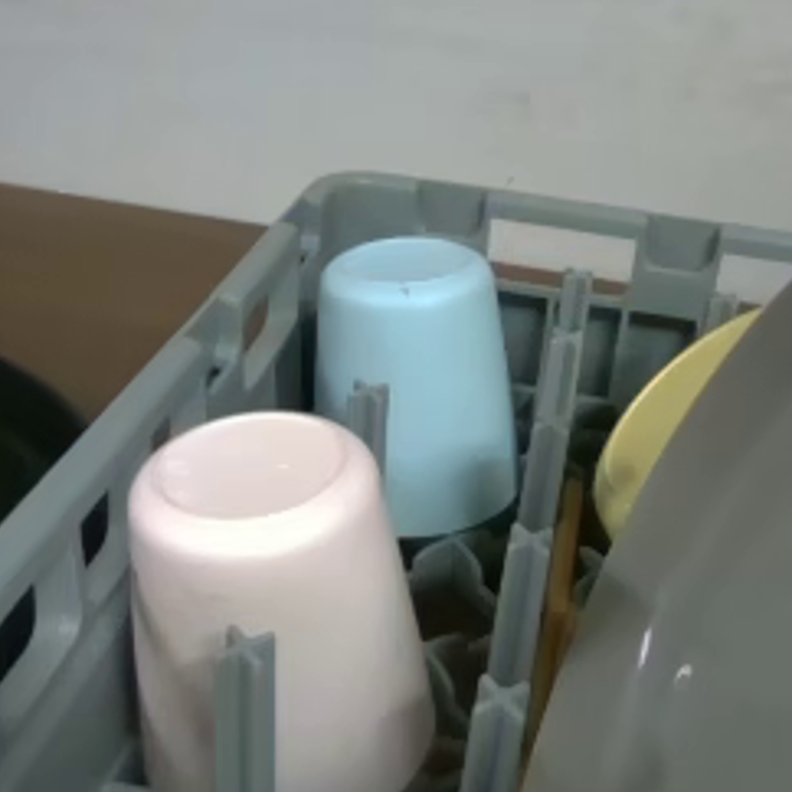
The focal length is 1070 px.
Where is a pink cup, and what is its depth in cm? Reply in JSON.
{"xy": [263, 544], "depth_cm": 22.8}
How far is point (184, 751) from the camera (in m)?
0.25
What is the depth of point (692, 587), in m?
0.27
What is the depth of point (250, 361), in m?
0.35
